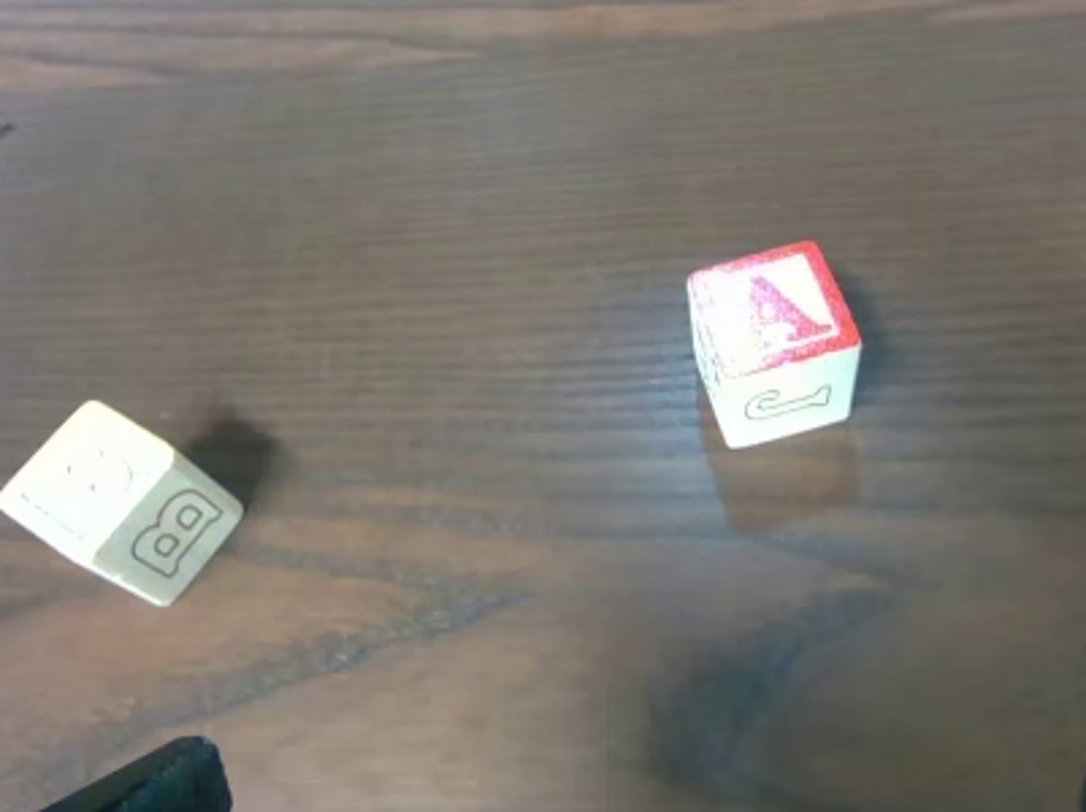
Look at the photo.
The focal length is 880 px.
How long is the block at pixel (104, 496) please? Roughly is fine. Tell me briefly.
Around 4 centimetres, longest side.
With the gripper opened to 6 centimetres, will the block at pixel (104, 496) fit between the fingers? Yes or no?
yes
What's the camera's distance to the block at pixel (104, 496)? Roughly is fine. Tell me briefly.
Somewhere near 18 centimetres.
